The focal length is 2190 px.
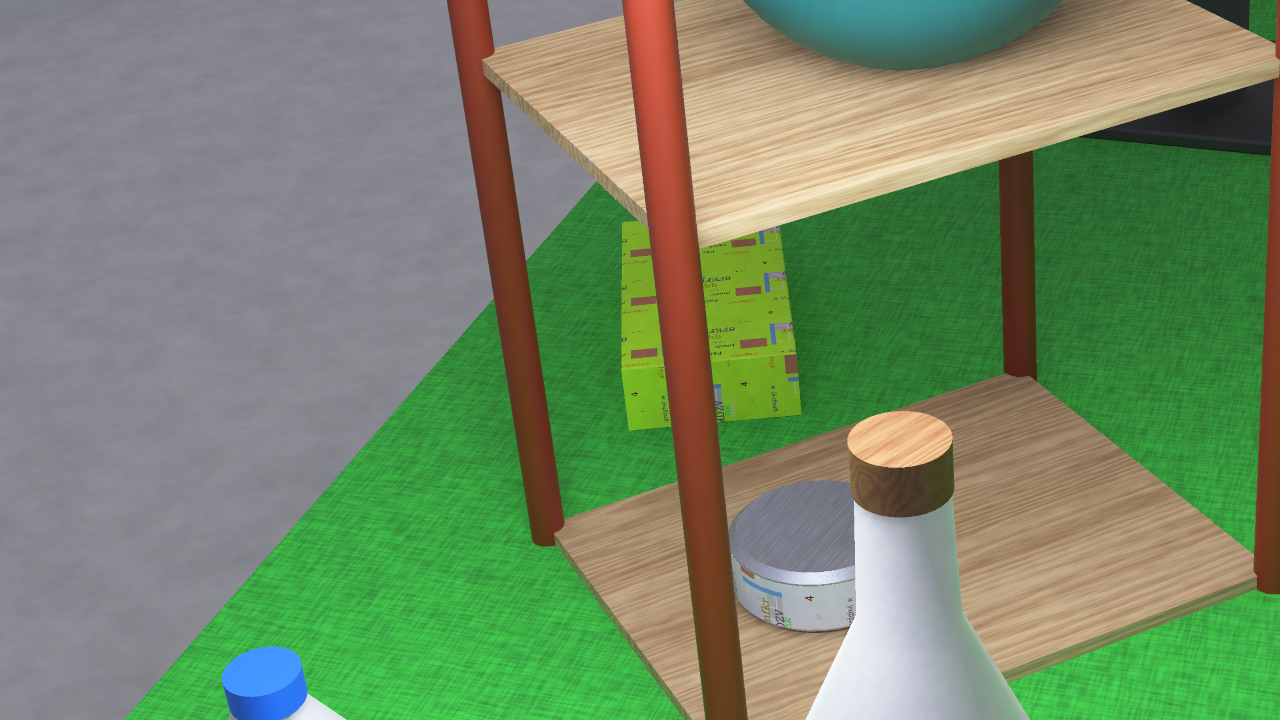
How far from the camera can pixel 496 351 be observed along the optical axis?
131.2 cm

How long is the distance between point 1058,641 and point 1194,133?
548mm

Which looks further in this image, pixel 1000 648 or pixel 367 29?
pixel 367 29

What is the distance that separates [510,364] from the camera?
1077 mm

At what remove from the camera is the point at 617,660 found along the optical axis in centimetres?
104.2

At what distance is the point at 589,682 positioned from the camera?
1.030 metres

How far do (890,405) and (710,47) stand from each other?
1.002 ft

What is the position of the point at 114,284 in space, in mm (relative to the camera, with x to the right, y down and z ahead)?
(-700, -101, 2921)

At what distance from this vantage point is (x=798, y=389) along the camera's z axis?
1205 mm

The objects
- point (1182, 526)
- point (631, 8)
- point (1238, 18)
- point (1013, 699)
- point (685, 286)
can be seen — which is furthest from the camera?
point (1238, 18)

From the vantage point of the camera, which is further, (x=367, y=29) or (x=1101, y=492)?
(x=367, y=29)

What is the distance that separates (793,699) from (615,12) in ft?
8.856

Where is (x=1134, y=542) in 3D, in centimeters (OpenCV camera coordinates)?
(24.1, 8.9, 106.7)

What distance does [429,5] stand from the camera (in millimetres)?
3709

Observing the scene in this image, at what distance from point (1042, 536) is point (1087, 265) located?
11.66 inches

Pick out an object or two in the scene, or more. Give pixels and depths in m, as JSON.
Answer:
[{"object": "box", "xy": [733, 325], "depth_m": 1.226}]

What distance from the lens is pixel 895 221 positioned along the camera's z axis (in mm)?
1404

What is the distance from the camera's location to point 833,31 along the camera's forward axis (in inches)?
35.27
